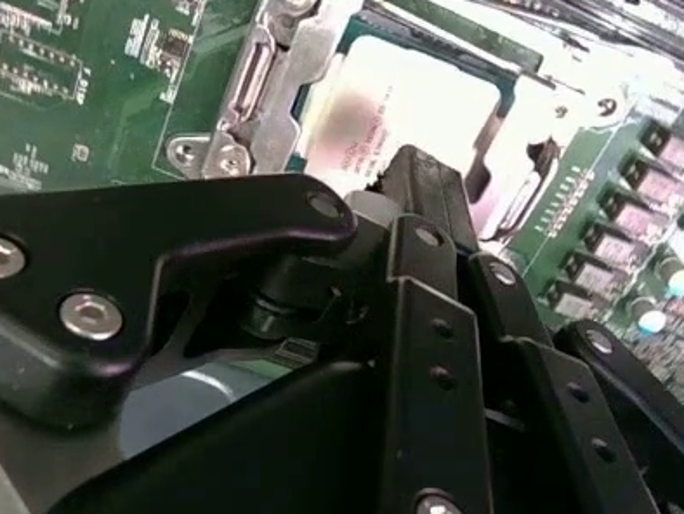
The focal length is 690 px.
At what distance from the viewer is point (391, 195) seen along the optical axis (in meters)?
0.15

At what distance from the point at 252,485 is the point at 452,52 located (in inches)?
4.81

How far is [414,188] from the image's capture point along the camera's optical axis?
0.14 metres

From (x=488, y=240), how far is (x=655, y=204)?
0.05 m

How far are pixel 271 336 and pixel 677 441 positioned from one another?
0.216 feet

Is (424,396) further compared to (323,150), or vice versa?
(323,150)

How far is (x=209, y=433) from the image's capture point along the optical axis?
0.07m

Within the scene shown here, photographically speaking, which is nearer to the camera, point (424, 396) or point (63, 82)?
point (424, 396)

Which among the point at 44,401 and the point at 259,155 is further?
the point at 259,155

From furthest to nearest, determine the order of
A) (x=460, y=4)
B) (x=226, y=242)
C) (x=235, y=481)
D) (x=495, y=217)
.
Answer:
(x=495, y=217)
(x=460, y=4)
(x=226, y=242)
(x=235, y=481)

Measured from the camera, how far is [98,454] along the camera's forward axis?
0.07 meters

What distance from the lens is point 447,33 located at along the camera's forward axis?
161mm

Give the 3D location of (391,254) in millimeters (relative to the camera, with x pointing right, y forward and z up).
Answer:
(8, 113, 1)

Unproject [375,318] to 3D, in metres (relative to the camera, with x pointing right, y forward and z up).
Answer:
(0.005, 0.099, -0.009)

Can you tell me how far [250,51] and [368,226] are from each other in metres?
0.06

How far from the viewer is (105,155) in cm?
18.4

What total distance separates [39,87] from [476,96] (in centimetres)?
11.0

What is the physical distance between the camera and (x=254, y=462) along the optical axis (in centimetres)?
7.2

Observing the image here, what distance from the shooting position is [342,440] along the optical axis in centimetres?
7.9

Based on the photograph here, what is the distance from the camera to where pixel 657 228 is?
189 mm

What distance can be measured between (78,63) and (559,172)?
0.13 metres

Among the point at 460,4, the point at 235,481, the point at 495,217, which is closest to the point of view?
the point at 235,481

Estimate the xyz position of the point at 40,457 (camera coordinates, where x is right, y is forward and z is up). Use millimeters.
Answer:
(-31, 72, -20)
